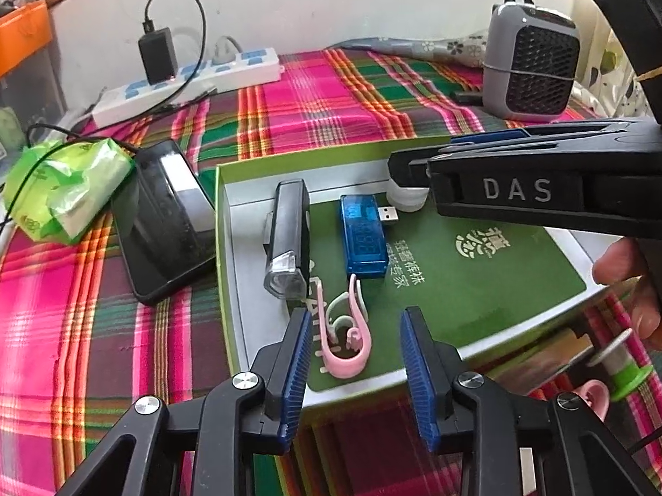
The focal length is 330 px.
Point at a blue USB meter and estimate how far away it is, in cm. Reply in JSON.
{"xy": [365, 247], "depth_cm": 17.5}
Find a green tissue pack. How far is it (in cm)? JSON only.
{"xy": [75, 182], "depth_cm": 17.8}
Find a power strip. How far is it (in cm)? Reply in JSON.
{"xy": [251, 68], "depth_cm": 35.1}
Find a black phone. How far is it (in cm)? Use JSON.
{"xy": [161, 208], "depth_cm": 21.0}
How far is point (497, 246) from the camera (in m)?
0.202
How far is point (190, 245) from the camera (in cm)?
19.1
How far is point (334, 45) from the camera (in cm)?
46.3
